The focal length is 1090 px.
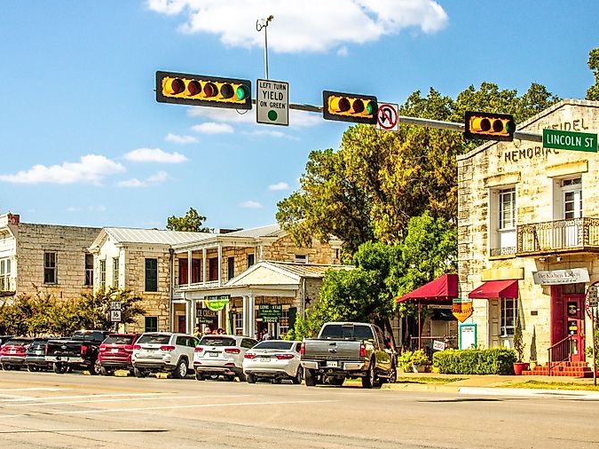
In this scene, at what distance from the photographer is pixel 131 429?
55.2ft

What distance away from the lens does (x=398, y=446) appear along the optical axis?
14.4 meters

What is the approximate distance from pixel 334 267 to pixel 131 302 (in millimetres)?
13663

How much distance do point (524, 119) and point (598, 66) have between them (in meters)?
10.5

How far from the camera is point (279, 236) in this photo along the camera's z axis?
6377cm

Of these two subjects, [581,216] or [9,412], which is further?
[581,216]

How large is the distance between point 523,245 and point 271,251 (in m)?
26.9

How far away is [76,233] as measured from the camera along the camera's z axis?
7589 cm

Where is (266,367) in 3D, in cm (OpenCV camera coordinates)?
(-102, 443, 3373)

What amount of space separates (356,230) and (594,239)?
66.9ft

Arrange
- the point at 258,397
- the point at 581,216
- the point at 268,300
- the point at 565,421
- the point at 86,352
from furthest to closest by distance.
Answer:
the point at 268,300
the point at 86,352
the point at 581,216
the point at 258,397
the point at 565,421

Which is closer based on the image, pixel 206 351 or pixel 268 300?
pixel 206 351

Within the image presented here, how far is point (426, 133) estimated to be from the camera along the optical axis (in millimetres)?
52218

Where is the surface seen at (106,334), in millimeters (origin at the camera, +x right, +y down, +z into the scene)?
(-8392, 4773, 47293)

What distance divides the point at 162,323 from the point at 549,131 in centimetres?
4843

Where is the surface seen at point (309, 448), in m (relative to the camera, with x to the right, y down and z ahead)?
(0.12, 2.90, 14.17)

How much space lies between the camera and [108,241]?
2821 inches

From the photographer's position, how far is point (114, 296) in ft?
213

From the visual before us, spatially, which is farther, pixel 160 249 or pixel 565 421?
pixel 160 249

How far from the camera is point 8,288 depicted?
245ft

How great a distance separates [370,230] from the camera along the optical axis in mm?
54804

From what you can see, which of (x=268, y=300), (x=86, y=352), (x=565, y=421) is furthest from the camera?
(x=268, y=300)

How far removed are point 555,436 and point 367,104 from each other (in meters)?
8.50
